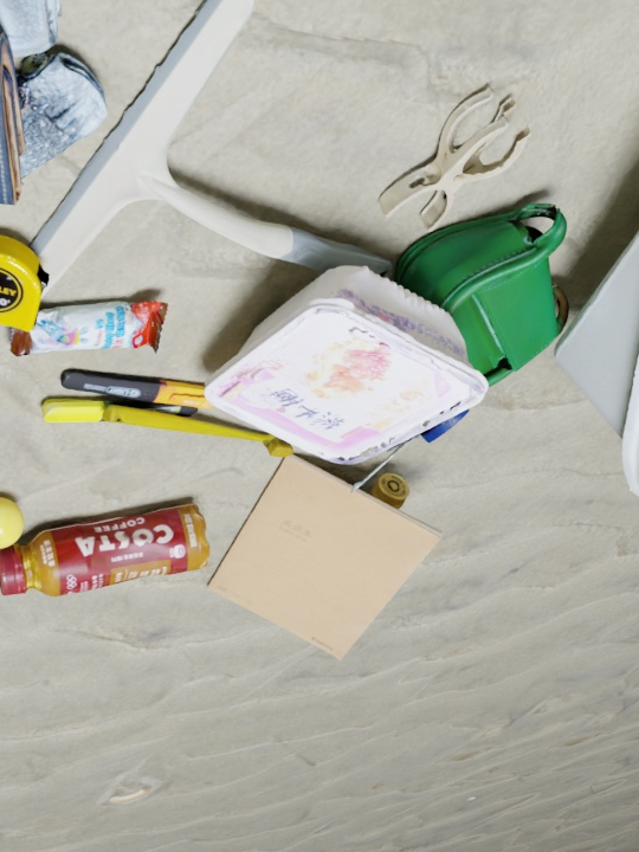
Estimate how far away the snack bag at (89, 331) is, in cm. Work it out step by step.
Edge pixels: (12, 330), (162, 324)
Actual size parallel to the image plane ≈ 9.9 cm
Size in the image = √((162 − 12)² + (330 − 324)²) = 150 px
Focal length ≈ 1090 px
Depth = focal length × actual size ÷ size in the image = 1090 × 9.9 ÷ 150 = 71.9 cm
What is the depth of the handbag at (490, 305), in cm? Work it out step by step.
Edge pixels: (453, 319), (564, 216)
Actual size parallel to the image plane ≈ 10.9 cm
Size in the image = √((564 − 453)² + (319 − 216)²) = 151 px
Depth = focal length × actual size ÷ size in the image = 1090 × 10.9 ÷ 151 = 78.7 cm
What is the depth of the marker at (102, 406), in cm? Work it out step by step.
Edge pixels: (41, 409), (193, 410)
Actual size parallel to the image plane ≈ 11.3 cm
Size in the image = √((193 − 41)² + (410 − 409)²) = 152 px
Depth = focal length × actual size ÷ size in the image = 1090 × 11.3 ÷ 152 = 81.0 cm
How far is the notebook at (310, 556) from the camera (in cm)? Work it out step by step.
Edge pixels: (245, 519), (392, 599)
Actual size parallel to the image plane ≈ 15.3 cm
Size in the image = √((392 − 245)² + (599 − 519)²) = 167 px
Depth = focal length × actual size ÷ size in the image = 1090 × 15.3 ÷ 167 = 99.9 cm
